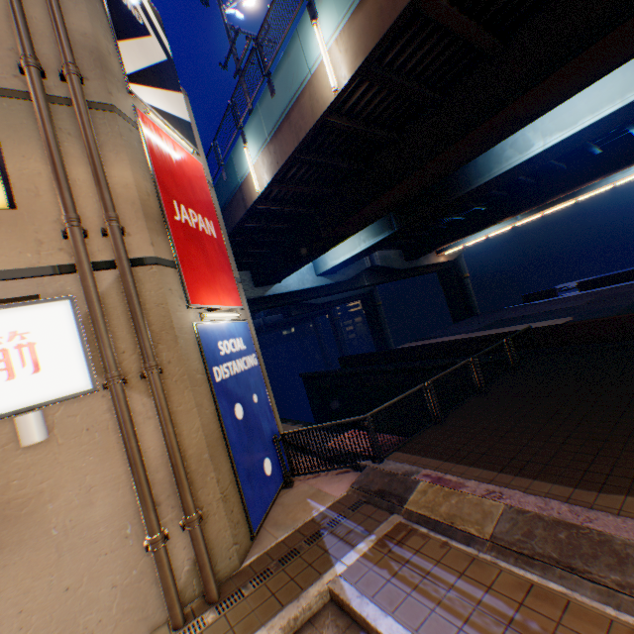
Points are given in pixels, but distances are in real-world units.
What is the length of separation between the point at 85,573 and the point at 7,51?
27.2 feet

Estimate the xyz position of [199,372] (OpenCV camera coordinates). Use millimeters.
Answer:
(-2275, 1085, 6145)

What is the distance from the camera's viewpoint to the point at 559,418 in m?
7.23

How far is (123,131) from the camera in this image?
237 inches

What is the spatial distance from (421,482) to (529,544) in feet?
6.98

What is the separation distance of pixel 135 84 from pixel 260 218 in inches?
335

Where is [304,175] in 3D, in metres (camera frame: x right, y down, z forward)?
(-0.49, -5.54, 12.45)

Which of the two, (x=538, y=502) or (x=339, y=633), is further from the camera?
(x=538, y=502)

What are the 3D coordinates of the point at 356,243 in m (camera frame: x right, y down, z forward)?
(2.60, -4.91, 21.08)

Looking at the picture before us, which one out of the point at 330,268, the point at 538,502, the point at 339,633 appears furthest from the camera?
the point at 330,268

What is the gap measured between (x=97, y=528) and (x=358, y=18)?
36.3ft

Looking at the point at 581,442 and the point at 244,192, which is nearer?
the point at 581,442

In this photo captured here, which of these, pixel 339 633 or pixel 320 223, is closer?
pixel 339 633

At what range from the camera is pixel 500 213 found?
2395cm

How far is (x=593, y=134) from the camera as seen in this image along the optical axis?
39.4ft

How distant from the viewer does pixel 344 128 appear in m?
9.56

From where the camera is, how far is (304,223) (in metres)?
16.1

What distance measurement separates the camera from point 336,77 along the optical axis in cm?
808

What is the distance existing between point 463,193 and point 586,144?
30.0 feet

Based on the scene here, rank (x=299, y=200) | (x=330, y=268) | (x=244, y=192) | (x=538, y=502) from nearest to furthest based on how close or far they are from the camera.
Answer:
(x=538, y=502)
(x=244, y=192)
(x=299, y=200)
(x=330, y=268)

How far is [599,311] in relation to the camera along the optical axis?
58.6 feet

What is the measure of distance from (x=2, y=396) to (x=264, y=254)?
16.8 meters

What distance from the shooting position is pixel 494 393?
9.95 m
